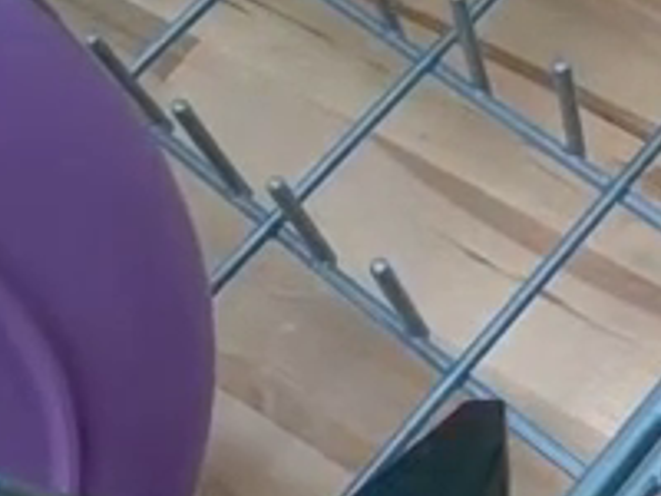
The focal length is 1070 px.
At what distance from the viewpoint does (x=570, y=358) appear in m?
0.292

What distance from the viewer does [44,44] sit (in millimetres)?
184

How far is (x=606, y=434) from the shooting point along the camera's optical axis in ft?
0.923

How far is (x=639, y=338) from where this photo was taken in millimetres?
289

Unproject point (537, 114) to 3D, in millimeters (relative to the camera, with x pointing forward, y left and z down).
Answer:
(324, -64, -41)

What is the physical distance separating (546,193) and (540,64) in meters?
0.044

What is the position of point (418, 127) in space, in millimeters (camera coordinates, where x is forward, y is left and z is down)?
(333, -28, -37)

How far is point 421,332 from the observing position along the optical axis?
29.1 cm

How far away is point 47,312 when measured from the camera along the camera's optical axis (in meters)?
0.191

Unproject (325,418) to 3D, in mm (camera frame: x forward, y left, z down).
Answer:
(305, 0, 47)

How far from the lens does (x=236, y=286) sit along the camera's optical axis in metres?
0.329

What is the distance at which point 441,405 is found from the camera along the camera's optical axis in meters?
0.293

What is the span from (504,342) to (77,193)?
0.486ft

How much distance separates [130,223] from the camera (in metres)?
0.196
